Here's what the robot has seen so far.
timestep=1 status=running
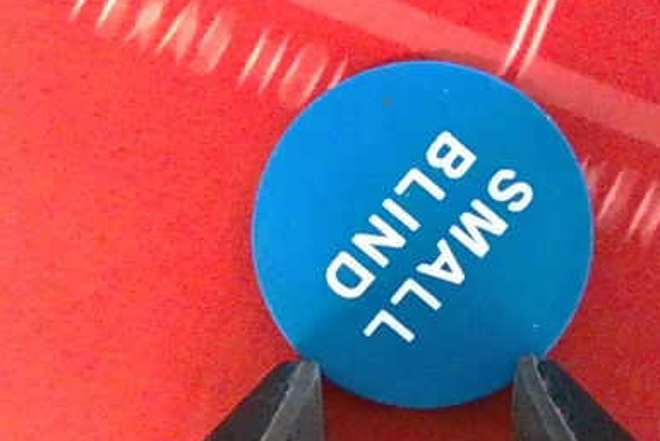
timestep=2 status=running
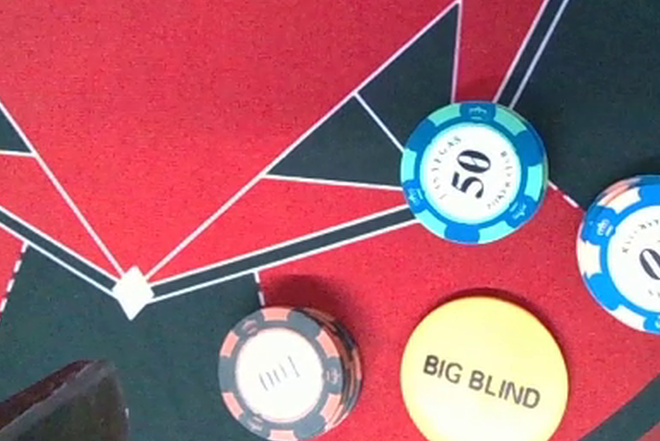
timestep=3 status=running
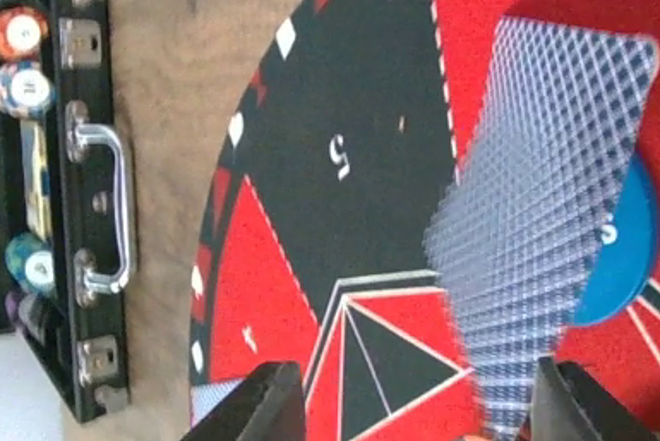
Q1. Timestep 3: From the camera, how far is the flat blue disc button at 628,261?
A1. Approx. 0.140 meters

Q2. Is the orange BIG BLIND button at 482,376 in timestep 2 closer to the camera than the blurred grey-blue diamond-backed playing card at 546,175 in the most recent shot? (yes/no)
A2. No

